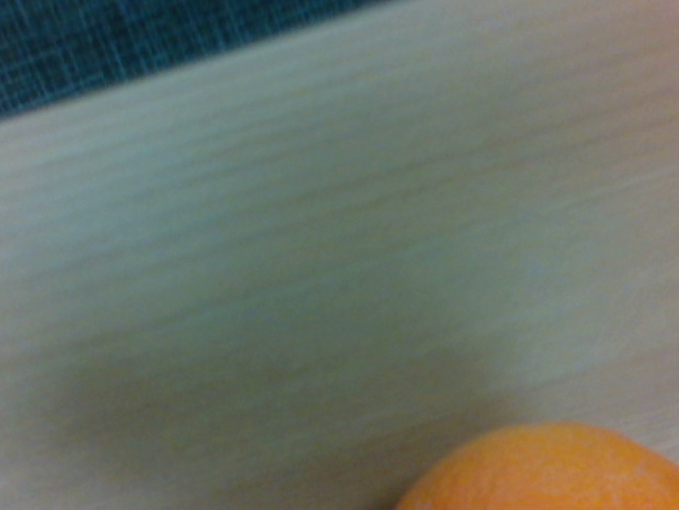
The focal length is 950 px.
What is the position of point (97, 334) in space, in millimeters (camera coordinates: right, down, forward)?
(-38, 12, 149)

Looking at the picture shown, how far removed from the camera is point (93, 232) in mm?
146

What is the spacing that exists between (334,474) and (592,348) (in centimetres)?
4.7

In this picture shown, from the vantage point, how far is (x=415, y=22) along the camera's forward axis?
0.150 meters

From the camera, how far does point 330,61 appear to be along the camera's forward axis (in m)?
0.149

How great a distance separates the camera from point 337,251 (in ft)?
0.498

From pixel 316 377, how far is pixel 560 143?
55 millimetres

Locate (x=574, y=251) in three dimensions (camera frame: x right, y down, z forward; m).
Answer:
(0.038, -0.001, 0.157)

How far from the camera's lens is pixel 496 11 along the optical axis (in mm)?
151

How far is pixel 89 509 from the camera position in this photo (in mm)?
152

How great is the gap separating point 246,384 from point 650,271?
68mm

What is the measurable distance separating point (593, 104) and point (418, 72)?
29 millimetres

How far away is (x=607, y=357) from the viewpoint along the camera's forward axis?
16.0cm

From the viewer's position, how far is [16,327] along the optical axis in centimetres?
14.7

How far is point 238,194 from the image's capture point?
149 millimetres

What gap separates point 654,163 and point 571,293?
0.025 metres

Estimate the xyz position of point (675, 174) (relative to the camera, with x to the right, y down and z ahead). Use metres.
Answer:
(0.054, -0.013, 0.158)
